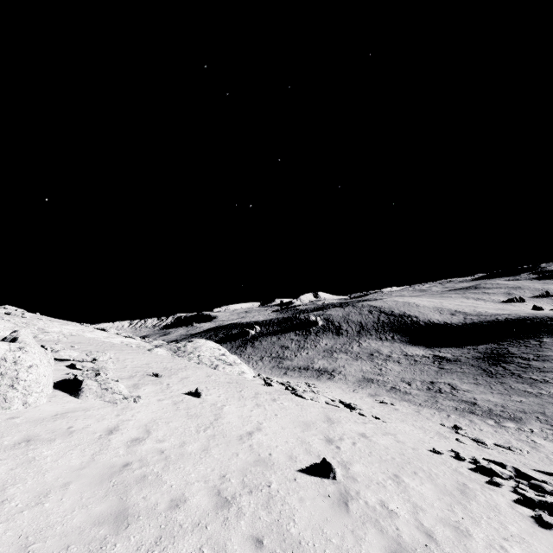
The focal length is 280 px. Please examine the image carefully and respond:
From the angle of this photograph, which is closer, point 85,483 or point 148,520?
point 148,520

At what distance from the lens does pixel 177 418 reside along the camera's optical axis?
36.3ft

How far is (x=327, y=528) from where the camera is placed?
6.32 m

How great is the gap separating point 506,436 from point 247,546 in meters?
25.1

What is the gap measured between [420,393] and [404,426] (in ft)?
67.6

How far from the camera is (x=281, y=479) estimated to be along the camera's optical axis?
7965mm

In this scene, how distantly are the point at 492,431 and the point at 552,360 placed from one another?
28.8 meters

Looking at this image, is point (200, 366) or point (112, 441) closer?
point (112, 441)

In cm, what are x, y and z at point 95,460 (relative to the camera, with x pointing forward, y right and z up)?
(747, -489, -498)

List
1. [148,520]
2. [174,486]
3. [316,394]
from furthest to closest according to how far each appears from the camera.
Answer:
[316,394], [174,486], [148,520]

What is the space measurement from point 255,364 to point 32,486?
210 ft

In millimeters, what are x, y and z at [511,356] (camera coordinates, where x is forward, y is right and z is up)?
(45875, 39065, -13261)

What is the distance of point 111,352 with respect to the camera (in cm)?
2028

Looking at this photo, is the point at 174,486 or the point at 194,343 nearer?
the point at 174,486

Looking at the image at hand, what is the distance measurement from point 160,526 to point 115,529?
0.84 metres

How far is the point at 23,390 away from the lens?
9305mm

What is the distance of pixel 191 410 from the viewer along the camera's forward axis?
12.2m

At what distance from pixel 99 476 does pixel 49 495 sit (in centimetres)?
105

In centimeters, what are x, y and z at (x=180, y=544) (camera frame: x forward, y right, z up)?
(536, -187, -520)

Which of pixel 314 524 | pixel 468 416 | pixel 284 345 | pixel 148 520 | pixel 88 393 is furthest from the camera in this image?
pixel 284 345

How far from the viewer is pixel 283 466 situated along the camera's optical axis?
8.79 m

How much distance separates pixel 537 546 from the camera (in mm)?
6945

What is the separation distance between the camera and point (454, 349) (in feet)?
192
